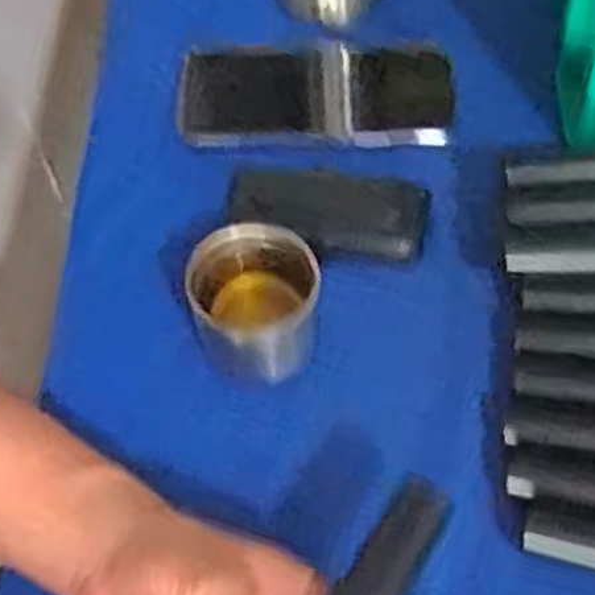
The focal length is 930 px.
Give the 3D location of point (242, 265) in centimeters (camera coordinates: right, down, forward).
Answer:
(-2.7, -1.4, 47.5)

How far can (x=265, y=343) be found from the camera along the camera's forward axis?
0.483m

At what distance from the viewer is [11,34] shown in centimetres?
116.0

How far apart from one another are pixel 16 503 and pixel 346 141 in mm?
289

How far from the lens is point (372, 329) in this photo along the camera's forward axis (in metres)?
0.484

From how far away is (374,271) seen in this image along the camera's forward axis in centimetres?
50.5

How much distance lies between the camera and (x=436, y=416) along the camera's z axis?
456mm

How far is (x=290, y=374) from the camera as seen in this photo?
1.577ft

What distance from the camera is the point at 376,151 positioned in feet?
1.833

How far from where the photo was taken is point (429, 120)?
0.562 m

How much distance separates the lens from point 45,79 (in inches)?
48.31

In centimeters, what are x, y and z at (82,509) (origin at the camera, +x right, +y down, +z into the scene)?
(-8.8, 8.8, 38.3)

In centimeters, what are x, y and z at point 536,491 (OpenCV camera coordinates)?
(11.1, 9.0, 41.4)

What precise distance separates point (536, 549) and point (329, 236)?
0.668 ft
